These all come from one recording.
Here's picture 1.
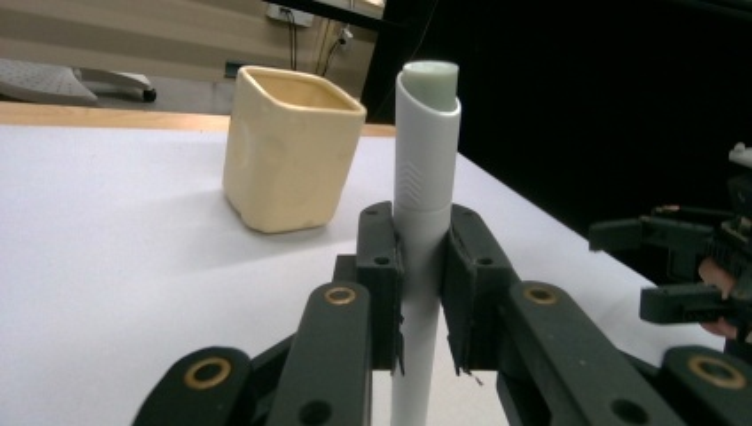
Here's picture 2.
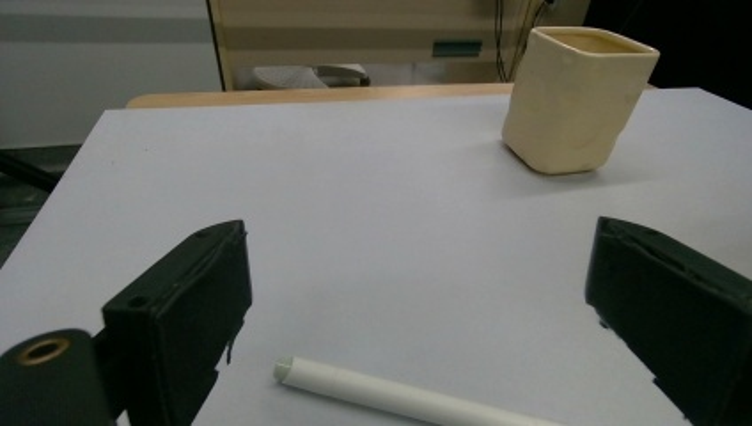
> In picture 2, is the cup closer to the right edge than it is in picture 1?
yes
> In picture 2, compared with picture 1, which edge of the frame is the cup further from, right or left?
left
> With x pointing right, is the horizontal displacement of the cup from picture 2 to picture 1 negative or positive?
negative
